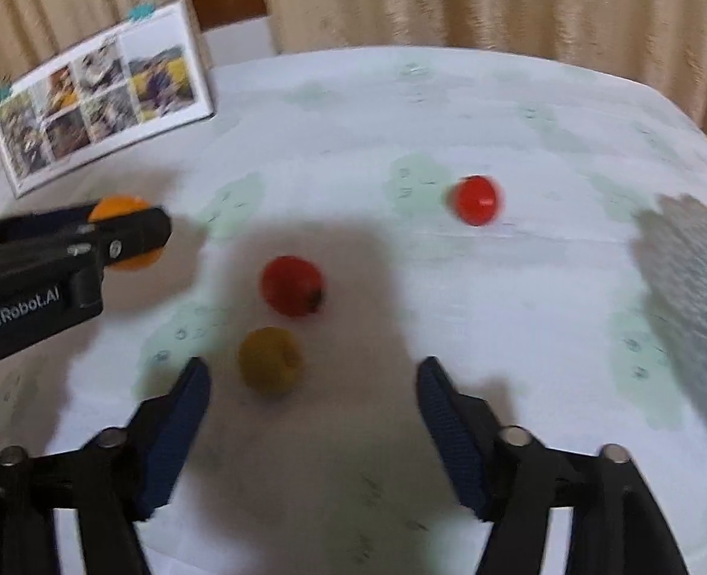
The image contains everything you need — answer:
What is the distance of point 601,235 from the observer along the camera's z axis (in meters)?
0.18

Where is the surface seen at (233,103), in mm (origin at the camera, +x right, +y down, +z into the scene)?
(-128, -202, 355)

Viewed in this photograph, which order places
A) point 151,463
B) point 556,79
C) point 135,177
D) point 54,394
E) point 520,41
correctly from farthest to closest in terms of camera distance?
point 520,41 > point 556,79 > point 135,177 > point 54,394 > point 151,463

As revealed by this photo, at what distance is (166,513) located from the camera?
112mm

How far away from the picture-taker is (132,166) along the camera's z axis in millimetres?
299

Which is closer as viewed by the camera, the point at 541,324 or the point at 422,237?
the point at 541,324

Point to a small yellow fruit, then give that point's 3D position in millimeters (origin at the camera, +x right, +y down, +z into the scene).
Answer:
(269, 360), at (-31, 27, 133)

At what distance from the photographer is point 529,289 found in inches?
6.51

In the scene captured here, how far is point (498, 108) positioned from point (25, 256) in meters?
0.34

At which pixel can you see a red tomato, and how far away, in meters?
(291,285), 0.153 meters

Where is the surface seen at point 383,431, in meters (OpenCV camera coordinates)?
(0.012, 0.054, 0.132)

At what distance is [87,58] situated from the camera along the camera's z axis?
0.27 m

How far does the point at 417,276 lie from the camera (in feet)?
0.58

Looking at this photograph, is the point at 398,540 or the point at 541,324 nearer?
the point at 398,540

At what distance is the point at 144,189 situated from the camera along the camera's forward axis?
264mm

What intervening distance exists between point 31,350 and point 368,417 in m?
0.21

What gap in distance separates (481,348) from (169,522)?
0.477 ft

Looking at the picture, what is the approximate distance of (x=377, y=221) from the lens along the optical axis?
206 mm

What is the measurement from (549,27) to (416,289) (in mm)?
599
